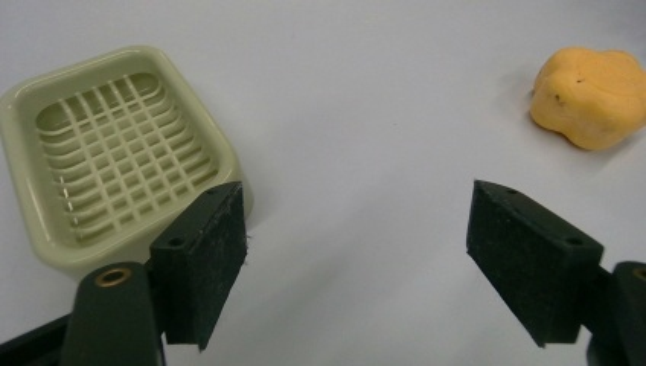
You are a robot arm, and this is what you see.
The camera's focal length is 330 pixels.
The tray at (115, 144) lies at roughly 0.175 metres from the camera.
The nearer to the camera, of the surface at (122, 191) and the surface at (500, 221), is the surface at (500, 221).
The depth of the surface at (418, 340) is 0.139 metres.
The camera is separated from the surface at (424, 43) by 0.251 metres.
Along the camera's viewing axis, the surface at (334, 232) is 0.165 metres out.
Along the camera's viewing axis, the surface at (439, 282) is 0.152 metres out.
The camera sees the surface at (564, 269) at a depth of 0.065 metres.
Measured point to point, the tray at (115, 144) and the surface at (334, 232) are 0.125 metres apart.
